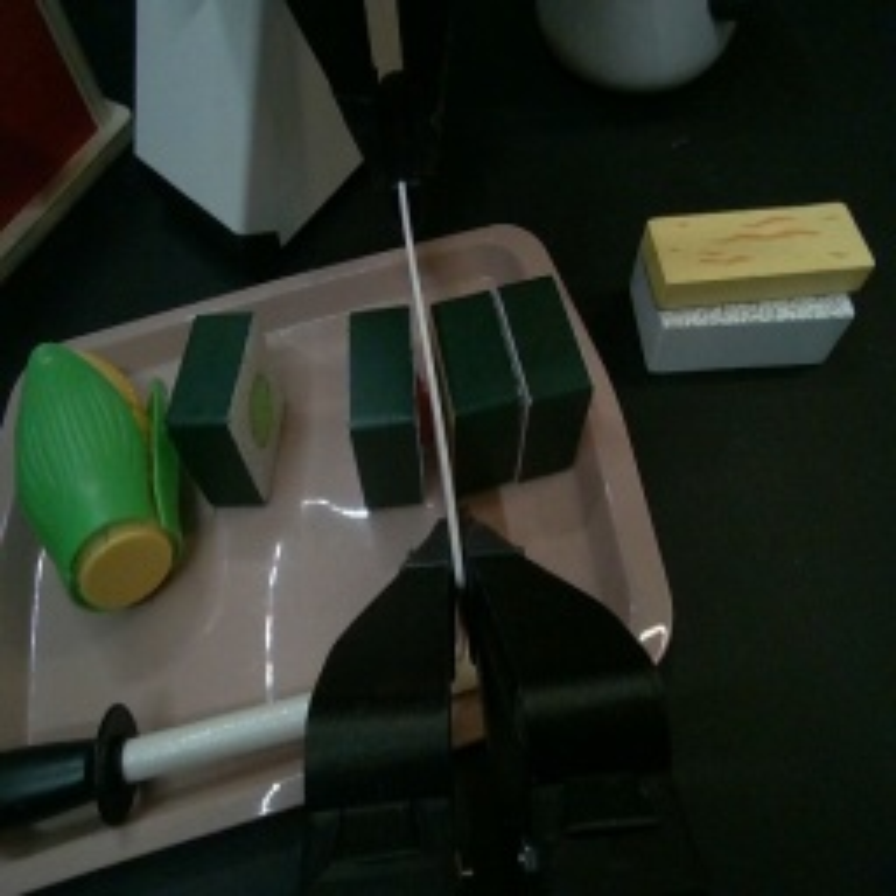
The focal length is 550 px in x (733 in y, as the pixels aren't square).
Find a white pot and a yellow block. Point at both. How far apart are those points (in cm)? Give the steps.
White pot: pixel (628, 43), depth ≈ 27.3 cm
Yellow block: pixel (799, 250), depth ≈ 19.9 cm
Offset in the image plane ≈ 10.6 cm
Depth offset = 27.3 − 19.9 = 7.4 cm
Straight-line distance = √(offset in the image plane² + depth offset²) = √(10.6² + 7.4²) = 12.9 cm
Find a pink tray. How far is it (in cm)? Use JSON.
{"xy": [253, 614], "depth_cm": 18.8}
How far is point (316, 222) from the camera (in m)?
0.265
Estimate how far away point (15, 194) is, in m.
0.258
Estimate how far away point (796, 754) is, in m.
0.163
